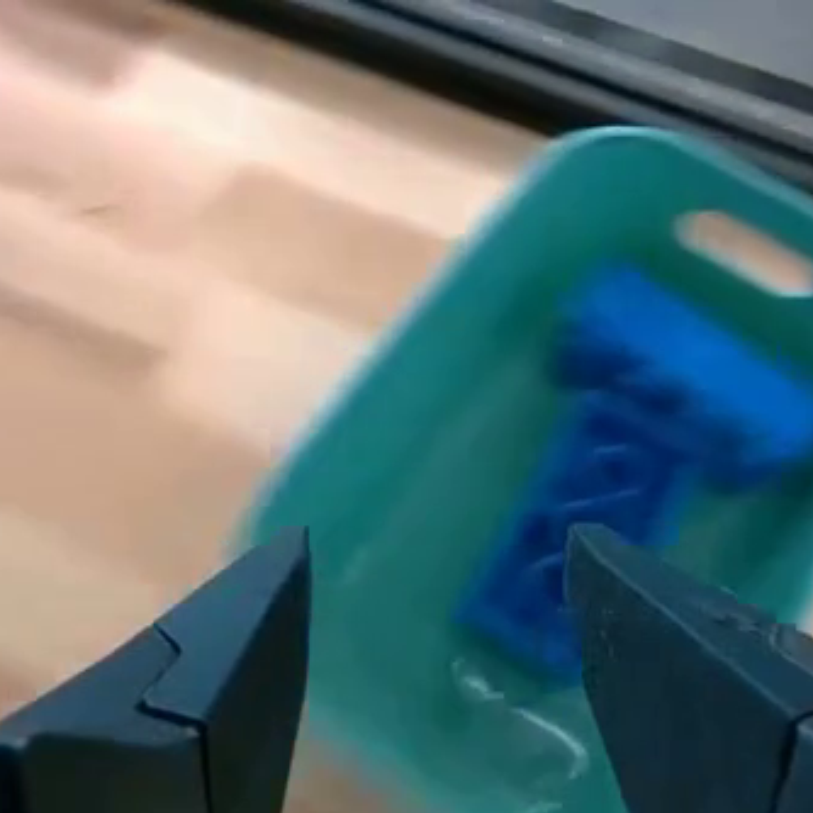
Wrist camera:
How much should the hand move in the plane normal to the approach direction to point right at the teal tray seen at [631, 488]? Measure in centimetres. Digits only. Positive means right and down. [4.9, 2.4]
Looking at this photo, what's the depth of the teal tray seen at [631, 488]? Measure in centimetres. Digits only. 19.1
